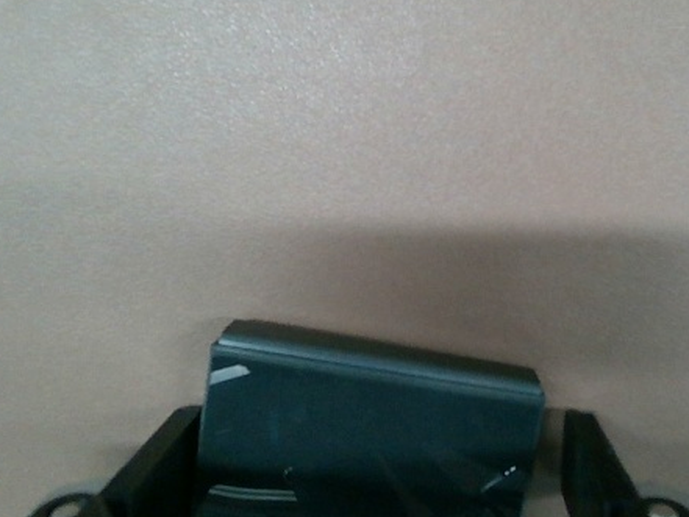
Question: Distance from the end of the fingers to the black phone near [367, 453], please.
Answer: 1.4 inches

